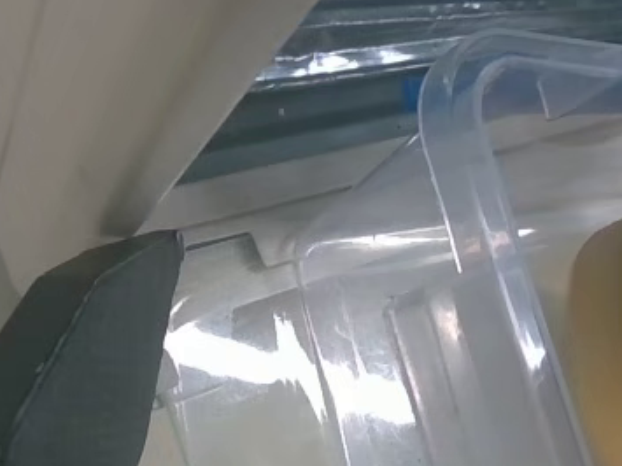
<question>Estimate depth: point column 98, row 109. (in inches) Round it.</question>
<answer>4 in</answer>
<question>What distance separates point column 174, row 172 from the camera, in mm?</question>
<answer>96 mm</answer>
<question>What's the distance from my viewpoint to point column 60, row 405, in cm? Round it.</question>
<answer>7 cm</answer>
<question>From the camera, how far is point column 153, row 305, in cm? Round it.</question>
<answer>9 cm</answer>
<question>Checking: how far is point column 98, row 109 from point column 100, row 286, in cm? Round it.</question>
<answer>3 cm</answer>
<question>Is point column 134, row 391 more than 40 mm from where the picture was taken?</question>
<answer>Yep</answer>
